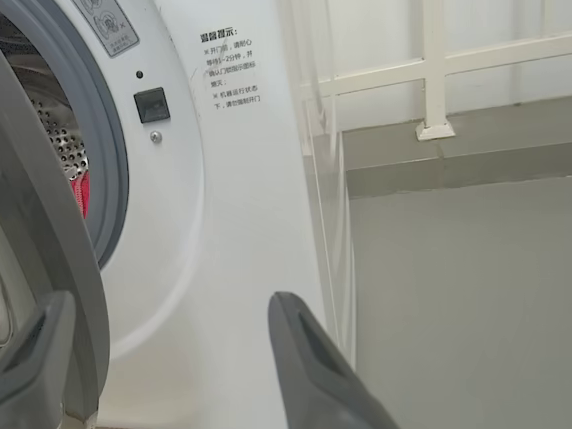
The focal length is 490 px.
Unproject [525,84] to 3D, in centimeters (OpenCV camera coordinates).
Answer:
(46.4, -25.8, 112.1)

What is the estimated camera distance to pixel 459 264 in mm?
852

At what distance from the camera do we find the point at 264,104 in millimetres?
290

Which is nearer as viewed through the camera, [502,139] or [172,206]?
[172,206]

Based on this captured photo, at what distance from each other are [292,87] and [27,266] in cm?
18.1

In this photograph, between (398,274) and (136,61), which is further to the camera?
(398,274)

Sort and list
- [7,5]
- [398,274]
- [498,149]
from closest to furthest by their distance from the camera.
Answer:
[7,5]
[398,274]
[498,149]

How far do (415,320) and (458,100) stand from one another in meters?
0.577

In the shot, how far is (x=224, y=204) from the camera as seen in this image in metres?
0.324

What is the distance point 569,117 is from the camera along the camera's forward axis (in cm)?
108.0

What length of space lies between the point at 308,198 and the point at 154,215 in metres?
0.115

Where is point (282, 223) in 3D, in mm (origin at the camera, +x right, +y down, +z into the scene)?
(-3, 7, 326)

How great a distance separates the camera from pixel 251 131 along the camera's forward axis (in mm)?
298

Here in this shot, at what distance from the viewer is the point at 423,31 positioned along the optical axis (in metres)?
0.998

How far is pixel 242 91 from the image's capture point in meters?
0.287

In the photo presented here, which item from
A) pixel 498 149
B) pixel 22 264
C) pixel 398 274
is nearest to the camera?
pixel 22 264

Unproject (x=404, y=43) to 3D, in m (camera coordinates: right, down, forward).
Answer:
(0.223, -0.332, 1.047)

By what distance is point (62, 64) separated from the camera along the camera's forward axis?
0.983 feet

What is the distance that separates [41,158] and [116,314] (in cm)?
26.6

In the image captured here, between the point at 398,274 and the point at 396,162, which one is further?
the point at 396,162

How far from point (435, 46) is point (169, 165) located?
0.802 meters

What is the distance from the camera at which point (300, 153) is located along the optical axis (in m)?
0.304

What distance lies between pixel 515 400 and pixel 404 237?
1.214 feet
